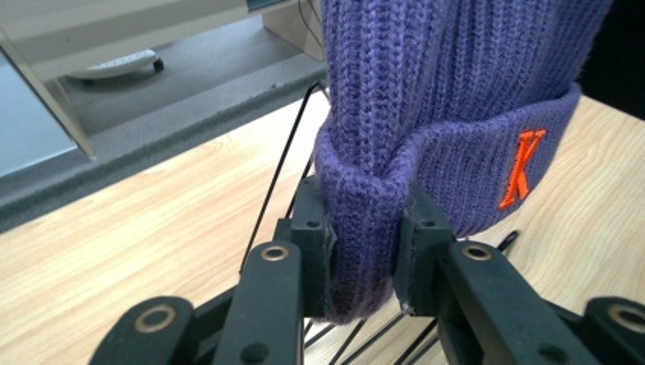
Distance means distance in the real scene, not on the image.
- far object the spot at pixel (347, 254) vs the spot at pixel (300, 177): The spot at pixel (300, 177)
- distance the spot at pixel (347, 254) to the spot at pixel (300, 177): 0.321 m
- depth at the spot at pixel (575, 204): 0.374 m
- proximity winner the spot at pixel (464, 295) vs the spot at pixel (314, 326): The spot at pixel (464, 295)
- 3D distance between the spot at pixel (464, 295) and the spot at pixel (162, 171): 0.418 m
